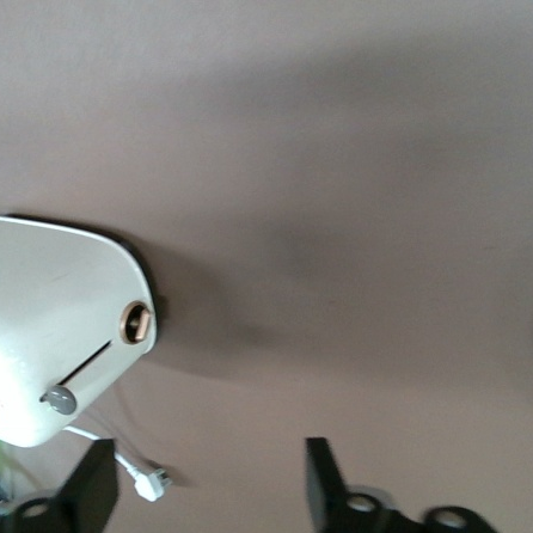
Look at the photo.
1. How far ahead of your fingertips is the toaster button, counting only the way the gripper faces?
16.6 cm
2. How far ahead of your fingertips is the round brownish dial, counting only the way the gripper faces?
25.4 cm
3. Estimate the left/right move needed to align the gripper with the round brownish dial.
left: 8.6 cm
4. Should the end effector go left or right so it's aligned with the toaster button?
left
